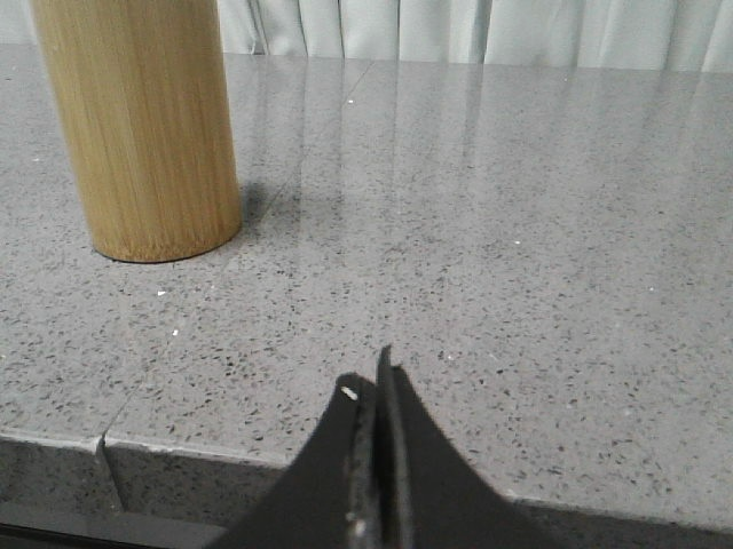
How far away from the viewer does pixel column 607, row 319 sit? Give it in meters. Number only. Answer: 0.249
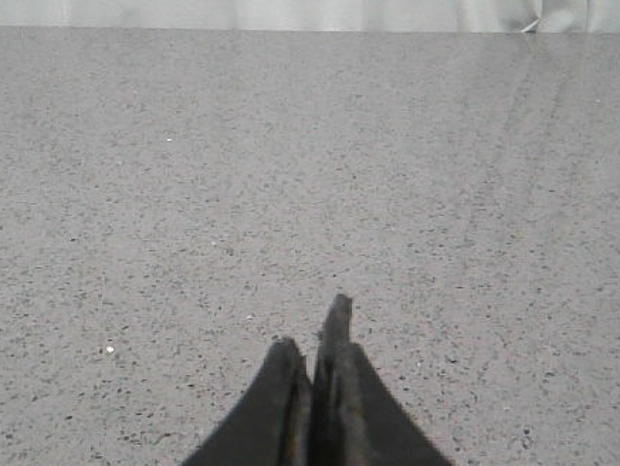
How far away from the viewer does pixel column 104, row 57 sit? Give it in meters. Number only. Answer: 0.699
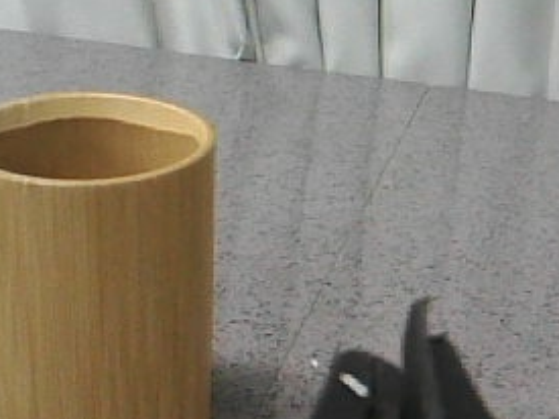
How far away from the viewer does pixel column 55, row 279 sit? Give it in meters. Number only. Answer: 0.309
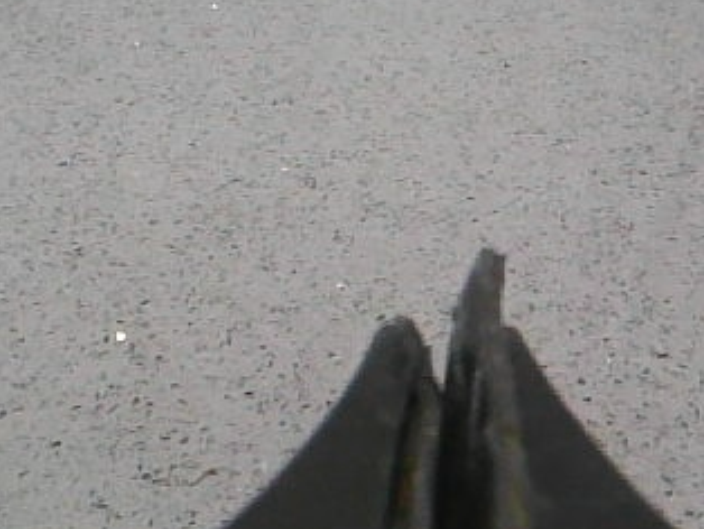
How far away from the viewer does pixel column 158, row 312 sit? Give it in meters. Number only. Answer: 0.371
